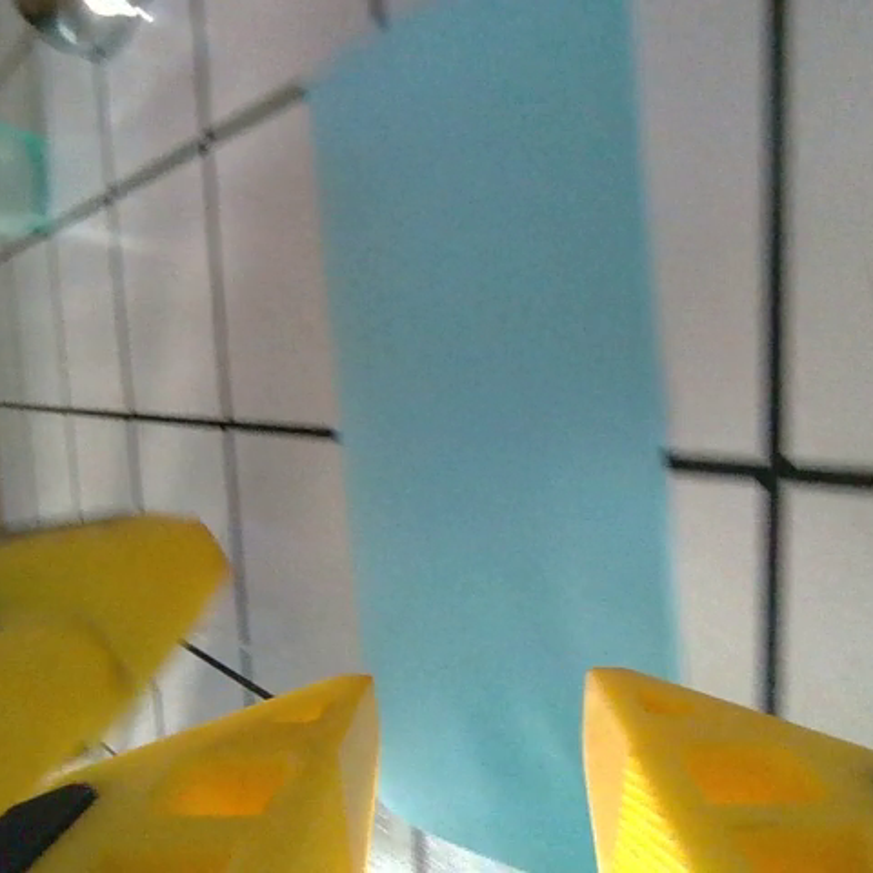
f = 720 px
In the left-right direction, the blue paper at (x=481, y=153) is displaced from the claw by 0.002 m to the right.
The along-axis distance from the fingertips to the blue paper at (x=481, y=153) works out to 0.104 m.
